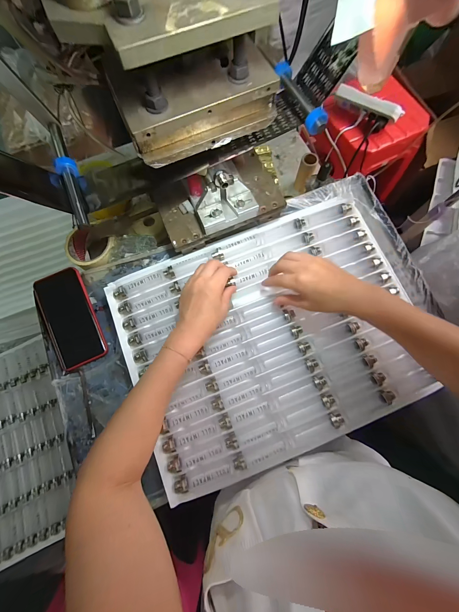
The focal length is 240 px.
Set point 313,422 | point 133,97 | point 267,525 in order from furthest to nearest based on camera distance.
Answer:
point 313,422, point 133,97, point 267,525

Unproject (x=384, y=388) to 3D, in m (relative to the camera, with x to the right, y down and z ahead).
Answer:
(0.231, 0.123, 0.358)

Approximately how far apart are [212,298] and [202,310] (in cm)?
2.0

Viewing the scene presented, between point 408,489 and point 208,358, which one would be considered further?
point 208,358

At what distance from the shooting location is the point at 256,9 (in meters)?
0.19

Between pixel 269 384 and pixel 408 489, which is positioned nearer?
pixel 408 489

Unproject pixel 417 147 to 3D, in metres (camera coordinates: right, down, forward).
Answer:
(0.632, -0.532, 0.808)

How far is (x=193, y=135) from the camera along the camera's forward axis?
0.29 m

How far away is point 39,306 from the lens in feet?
1.30

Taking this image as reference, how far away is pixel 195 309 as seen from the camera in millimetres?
317

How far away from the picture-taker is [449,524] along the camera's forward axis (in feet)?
0.64

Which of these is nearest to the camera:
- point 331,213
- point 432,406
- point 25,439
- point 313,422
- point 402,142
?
point 313,422

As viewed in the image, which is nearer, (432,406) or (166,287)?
(166,287)

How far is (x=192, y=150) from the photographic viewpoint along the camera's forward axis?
289mm

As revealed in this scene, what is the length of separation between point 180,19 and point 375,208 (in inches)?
15.86

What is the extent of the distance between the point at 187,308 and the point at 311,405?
23.2cm

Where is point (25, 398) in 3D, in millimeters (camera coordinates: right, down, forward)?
(-521, 237, 615)

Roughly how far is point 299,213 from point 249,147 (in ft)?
0.50

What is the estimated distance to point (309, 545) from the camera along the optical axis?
20.8 cm

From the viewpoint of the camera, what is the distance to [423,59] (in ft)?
3.45

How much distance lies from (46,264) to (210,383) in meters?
0.85

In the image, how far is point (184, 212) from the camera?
1.293 ft

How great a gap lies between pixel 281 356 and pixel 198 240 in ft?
0.73
